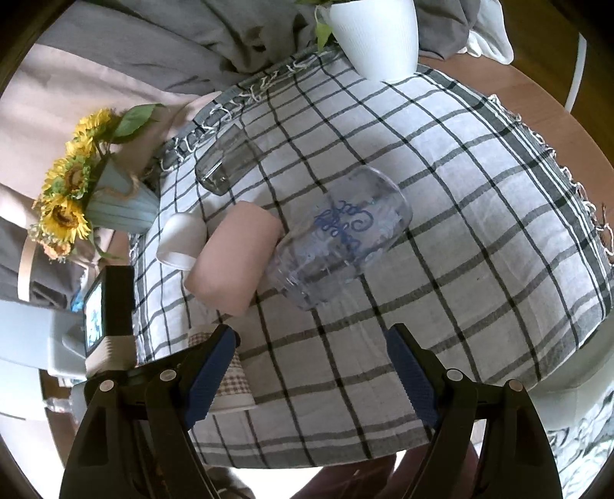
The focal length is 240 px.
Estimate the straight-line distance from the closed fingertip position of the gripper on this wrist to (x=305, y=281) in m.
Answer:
0.052

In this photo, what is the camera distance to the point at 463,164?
203mm

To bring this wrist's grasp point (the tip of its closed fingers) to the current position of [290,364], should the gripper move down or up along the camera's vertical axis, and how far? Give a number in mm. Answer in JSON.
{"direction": "down", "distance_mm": 65}

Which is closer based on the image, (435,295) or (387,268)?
(435,295)

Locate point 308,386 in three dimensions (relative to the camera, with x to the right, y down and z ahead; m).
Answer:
(-0.001, 0.120, 0.210)

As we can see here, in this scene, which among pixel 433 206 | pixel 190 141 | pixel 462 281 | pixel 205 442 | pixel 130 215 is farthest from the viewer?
pixel 190 141

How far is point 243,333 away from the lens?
0.837 feet

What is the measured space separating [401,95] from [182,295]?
436mm

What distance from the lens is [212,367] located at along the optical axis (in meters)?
0.083

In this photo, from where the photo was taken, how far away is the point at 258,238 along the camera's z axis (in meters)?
0.226

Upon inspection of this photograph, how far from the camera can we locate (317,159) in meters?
0.282

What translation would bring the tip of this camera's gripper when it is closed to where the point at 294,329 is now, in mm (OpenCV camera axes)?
(-17, 30, 103)

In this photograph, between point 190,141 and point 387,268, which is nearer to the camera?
point 387,268

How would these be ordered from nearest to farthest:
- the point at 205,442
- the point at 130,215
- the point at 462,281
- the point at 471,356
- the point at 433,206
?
1. the point at 471,356
2. the point at 462,281
3. the point at 433,206
4. the point at 205,442
5. the point at 130,215

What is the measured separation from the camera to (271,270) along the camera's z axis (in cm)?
18.6

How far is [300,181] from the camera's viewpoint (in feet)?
0.927

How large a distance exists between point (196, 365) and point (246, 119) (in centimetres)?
44.0

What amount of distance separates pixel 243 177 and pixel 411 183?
23.6cm

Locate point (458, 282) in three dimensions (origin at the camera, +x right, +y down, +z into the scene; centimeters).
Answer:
(13.2, 1.7, 18.2)

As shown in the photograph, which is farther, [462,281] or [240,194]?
[240,194]

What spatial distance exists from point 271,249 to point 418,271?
5.81 inches

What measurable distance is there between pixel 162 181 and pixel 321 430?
0.563 metres

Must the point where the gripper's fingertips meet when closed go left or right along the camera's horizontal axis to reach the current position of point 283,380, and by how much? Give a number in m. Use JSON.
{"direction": "left", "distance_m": 0.029}

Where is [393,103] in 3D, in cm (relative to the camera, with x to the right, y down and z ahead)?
(11.6, -22.5, 26.2)

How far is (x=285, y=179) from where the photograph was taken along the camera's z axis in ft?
0.960

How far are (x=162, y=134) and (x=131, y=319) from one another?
1.606ft

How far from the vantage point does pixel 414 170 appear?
0.743ft
